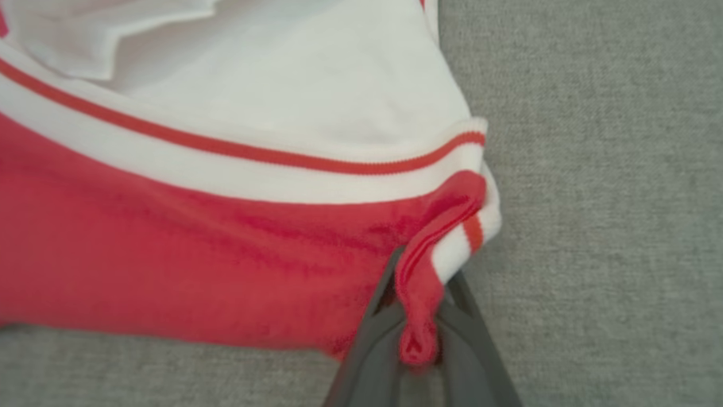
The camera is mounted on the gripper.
distance from camera to point (444, 122) in cm? Tell me briefly. Close to 10.9cm.
From the camera, how far is point (47, 225) in cm? Answer in a sentence. Point (47, 225) sits about 11.1cm away.
If I'm looking through this camera, how far away is point (539, 288) in cm? Tell me briefly. Maybe 8.9cm.
Need the farther of point (318, 205) and point (235, 57) from the camera. Tell me briefly. Looks like point (235, 57).
